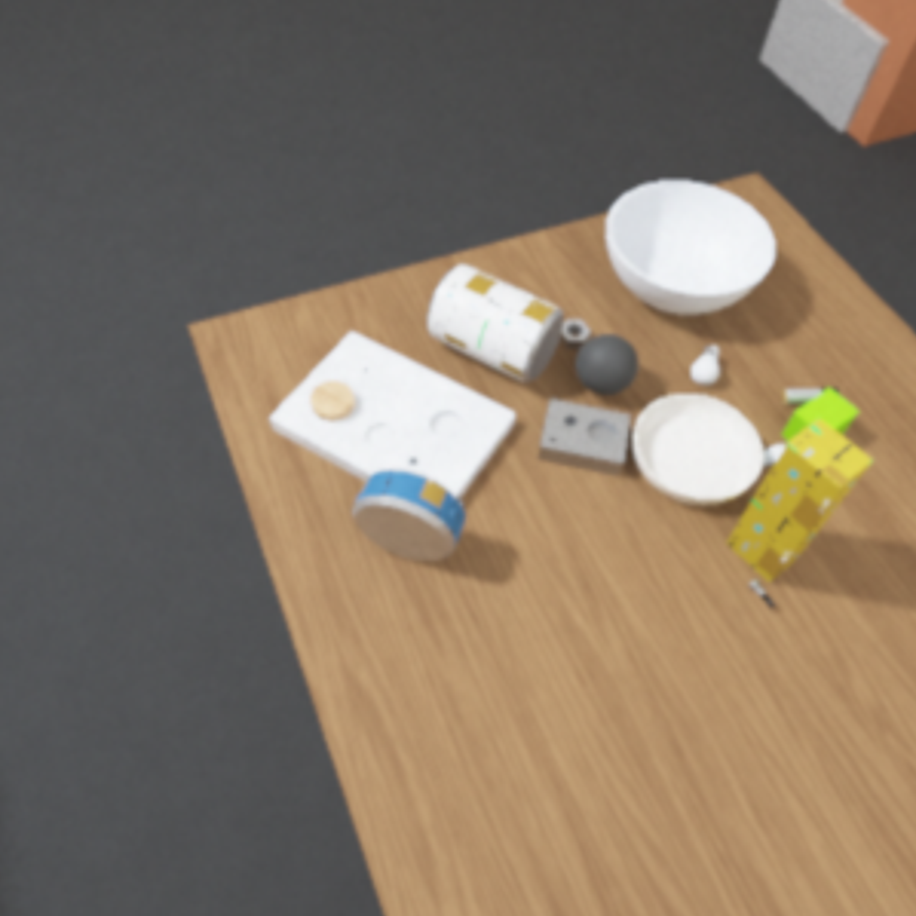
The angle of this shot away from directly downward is 34°.
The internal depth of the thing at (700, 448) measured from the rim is 0.9 inches.
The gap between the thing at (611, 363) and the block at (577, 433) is 0.8 inches.
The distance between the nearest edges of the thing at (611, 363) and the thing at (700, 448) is 1.1 inches.
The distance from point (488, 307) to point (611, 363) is 4.7 inches.
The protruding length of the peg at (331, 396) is 0.4 inches.
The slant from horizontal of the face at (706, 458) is 0°.
